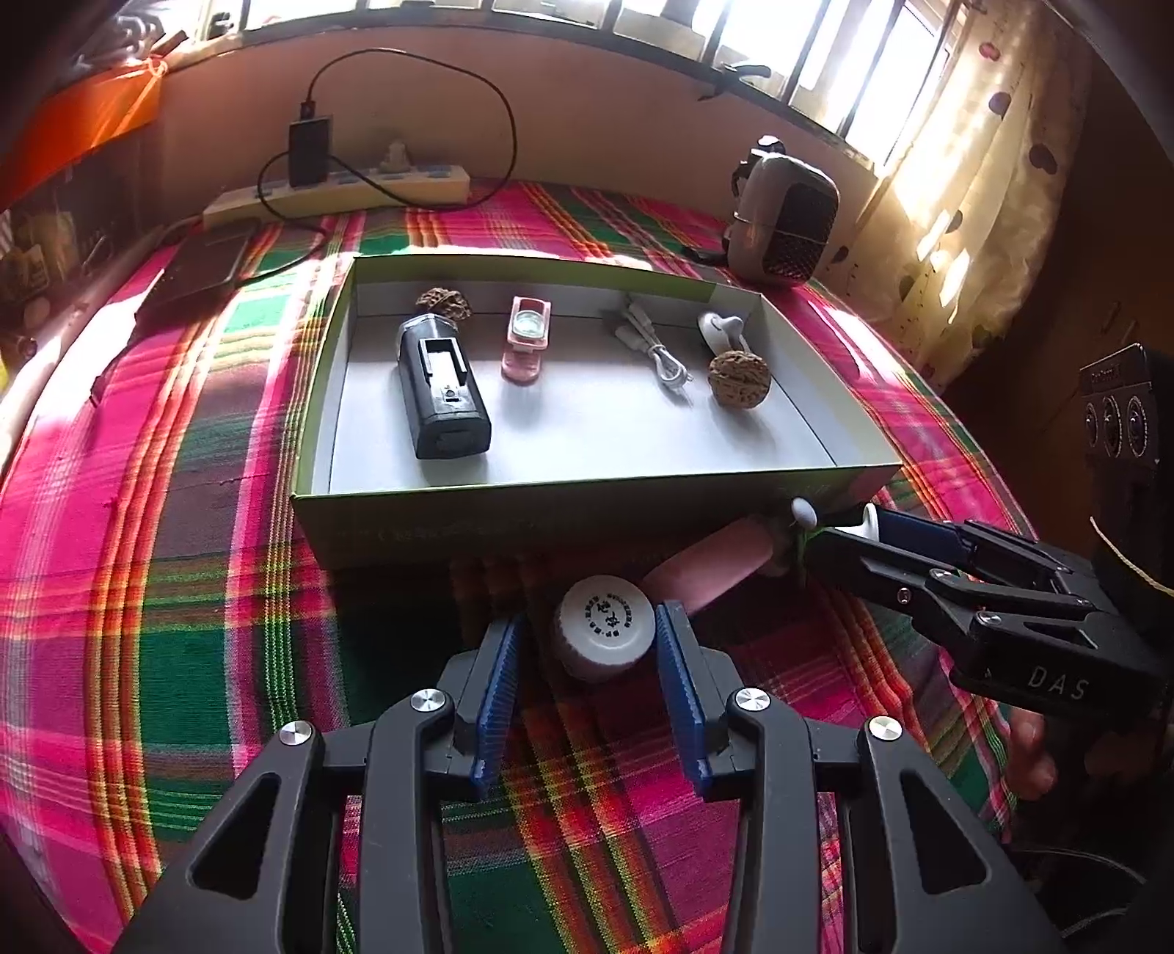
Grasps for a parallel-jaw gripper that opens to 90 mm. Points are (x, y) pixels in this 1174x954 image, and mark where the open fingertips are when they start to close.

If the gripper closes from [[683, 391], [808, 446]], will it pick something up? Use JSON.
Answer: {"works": false, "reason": "slips"}

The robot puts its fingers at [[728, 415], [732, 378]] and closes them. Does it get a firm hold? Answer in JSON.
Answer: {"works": true}

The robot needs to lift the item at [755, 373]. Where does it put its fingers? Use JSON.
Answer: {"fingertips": [[668, 364], [790, 426]]}

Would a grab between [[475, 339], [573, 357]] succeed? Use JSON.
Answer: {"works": true}

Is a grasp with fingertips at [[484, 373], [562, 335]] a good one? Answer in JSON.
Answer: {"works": true}

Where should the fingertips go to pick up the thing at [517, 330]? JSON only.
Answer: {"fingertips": [[482, 344], [564, 357]]}

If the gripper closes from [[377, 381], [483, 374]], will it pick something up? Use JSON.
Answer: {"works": true}

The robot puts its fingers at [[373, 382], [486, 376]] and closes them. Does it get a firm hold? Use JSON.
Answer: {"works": true}

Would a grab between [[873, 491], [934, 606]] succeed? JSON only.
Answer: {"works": false, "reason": "finger_hits_object"}

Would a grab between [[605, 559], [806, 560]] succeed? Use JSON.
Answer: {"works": false, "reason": "off_balance"}

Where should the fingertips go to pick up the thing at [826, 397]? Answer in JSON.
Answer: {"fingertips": [[273, 411], [398, 406]]}

